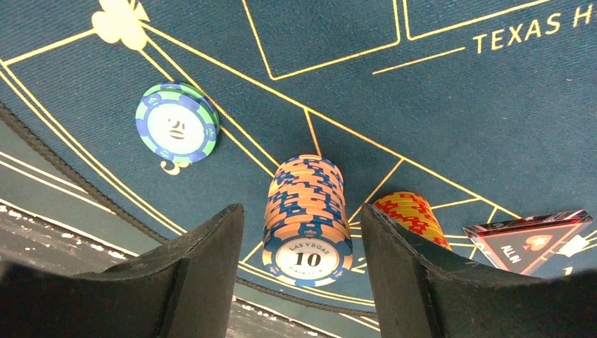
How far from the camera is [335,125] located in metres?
0.16

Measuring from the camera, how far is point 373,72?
0.460 ft

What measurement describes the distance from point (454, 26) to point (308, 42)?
2.46 inches

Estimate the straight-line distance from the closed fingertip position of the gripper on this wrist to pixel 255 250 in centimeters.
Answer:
7.7

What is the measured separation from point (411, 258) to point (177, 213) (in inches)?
6.15

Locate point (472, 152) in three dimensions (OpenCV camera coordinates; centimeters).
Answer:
(9.1, -1.1, 16.3)

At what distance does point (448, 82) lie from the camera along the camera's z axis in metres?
0.14

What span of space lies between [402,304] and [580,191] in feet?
0.53

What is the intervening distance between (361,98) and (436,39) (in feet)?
0.13

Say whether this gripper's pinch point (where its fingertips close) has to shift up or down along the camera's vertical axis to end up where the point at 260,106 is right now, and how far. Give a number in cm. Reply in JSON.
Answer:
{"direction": "up", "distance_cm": 5.9}

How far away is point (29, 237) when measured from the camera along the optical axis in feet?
0.71

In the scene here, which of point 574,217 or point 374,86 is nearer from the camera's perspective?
point 374,86

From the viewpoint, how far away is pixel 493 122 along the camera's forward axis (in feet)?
0.50

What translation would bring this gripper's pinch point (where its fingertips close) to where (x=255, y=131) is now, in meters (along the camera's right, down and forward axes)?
(-0.023, -0.048, 0.011)

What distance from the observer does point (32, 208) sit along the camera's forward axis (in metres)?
0.20

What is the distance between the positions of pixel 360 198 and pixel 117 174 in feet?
0.47

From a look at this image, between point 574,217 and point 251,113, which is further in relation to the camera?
point 574,217

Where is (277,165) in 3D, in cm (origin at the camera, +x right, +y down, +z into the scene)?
(-1.5, -0.4, 17.2)

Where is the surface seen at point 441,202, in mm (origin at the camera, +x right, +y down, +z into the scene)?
(83, 18, 184)

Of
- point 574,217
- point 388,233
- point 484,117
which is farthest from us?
point 574,217

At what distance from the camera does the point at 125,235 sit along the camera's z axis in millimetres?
214

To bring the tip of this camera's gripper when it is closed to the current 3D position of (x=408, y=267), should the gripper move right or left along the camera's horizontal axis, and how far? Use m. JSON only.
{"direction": "right", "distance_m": 0.031}

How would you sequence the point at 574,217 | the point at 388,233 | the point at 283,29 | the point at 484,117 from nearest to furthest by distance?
the point at 388,233 < the point at 283,29 < the point at 484,117 < the point at 574,217

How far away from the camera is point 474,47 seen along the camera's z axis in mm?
133

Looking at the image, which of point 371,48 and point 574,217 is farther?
point 574,217

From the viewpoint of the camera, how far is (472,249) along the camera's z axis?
0.21m

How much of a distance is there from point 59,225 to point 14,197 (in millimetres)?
31
